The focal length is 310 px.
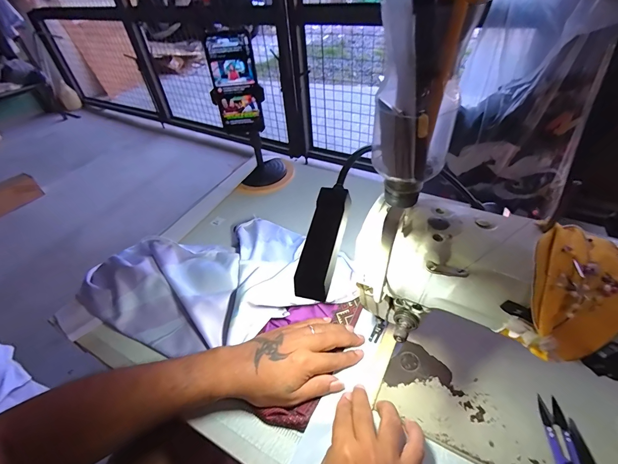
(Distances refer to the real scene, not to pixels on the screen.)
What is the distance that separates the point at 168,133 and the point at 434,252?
2.682 m

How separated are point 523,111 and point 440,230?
1.220 metres

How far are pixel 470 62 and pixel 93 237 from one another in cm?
213.0

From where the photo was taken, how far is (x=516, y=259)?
227 millimetres

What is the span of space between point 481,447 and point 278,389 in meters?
0.220

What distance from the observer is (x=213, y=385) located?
33.4 cm

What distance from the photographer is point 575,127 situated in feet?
3.890

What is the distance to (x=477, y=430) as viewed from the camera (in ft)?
1.110

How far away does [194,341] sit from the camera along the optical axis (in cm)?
42.6

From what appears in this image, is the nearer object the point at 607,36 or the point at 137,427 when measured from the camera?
the point at 137,427

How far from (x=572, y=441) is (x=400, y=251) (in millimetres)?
282

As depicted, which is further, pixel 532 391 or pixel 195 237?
pixel 195 237

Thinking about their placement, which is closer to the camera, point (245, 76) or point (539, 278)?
point (539, 278)

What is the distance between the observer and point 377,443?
29.1 centimetres

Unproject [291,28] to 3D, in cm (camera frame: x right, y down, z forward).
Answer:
(-9.4, -107.4, 166.1)

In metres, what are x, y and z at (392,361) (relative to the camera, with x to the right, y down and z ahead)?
(0.106, 0.163, 0.397)

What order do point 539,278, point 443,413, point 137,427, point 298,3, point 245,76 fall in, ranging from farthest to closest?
point 298,3 → point 245,76 → point 443,413 → point 137,427 → point 539,278

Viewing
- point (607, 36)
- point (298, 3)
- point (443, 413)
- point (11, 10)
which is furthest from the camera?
point (11, 10)

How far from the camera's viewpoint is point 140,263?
0.488 meters

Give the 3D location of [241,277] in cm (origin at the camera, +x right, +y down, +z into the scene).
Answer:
(-9.8, 6.5, 45.3)

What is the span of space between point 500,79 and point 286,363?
1439 mm

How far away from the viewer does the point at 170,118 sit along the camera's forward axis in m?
2.593

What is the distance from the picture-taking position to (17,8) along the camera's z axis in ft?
6.296
